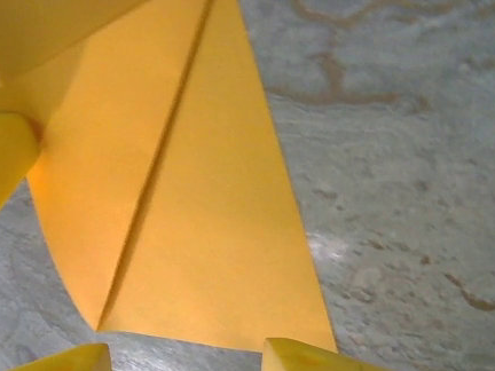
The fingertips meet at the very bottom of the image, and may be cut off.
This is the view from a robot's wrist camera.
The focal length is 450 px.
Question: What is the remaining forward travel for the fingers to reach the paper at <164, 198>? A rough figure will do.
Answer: roughly 5 centimeters

